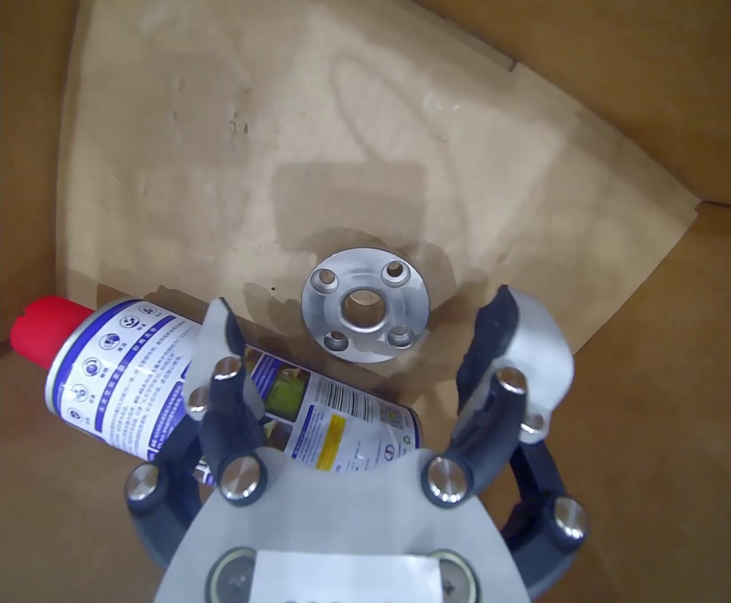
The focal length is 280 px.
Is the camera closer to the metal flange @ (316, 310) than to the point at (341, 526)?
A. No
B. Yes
A
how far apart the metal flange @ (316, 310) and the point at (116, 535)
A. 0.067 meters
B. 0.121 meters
B
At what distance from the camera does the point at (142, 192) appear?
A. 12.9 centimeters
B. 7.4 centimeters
A
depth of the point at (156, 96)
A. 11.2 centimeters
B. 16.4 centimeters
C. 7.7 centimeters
A
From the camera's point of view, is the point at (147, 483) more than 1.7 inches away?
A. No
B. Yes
B
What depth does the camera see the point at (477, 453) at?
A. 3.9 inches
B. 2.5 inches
B
